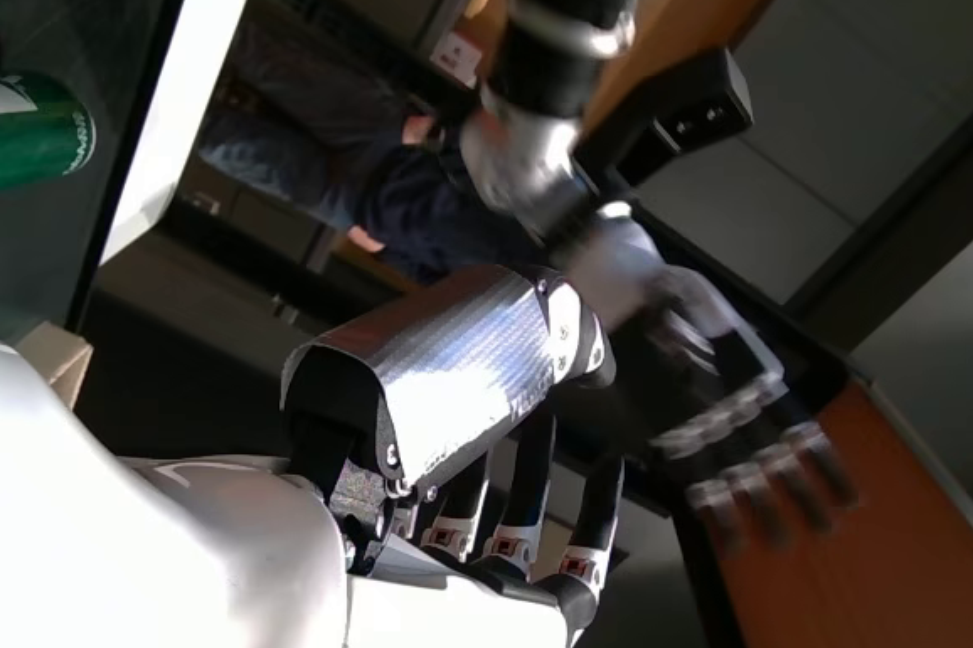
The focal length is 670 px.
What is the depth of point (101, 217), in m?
0.546
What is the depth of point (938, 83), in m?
2.060
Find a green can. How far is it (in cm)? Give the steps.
Position in the image: (15, 137)
Opposite edges: (19, 74), (19, 184)
Span in pixels = 184 - 74 = 110 px
Physical span: about 4.9 cm
Depth = focal length * physical span / span in pixels = 670 * 4.9 / 110 = 29.8 cm
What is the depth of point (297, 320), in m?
2.081
